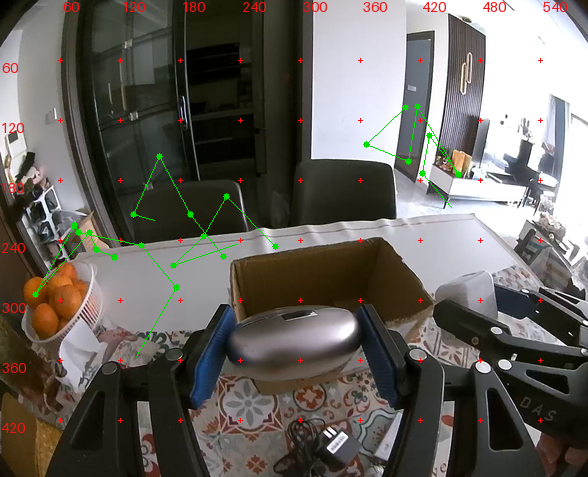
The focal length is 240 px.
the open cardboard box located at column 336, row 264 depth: 362 millimetres
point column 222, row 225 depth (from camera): 664 millimetres
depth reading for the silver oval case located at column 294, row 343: 90 millimetres
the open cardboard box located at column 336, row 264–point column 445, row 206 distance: 2622 millimetres
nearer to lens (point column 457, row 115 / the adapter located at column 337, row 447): The adapter located at column 337, row 447
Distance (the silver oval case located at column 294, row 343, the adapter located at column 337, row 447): 252 millimetres
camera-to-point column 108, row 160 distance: 1207 millimetres
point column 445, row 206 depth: 2332 millimetres
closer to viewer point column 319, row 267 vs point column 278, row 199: Point column 319, row 267
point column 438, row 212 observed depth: 2279 millimetres
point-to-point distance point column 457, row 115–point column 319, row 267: 2937 millimetres
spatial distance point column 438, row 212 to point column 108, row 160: 3075 millimetres
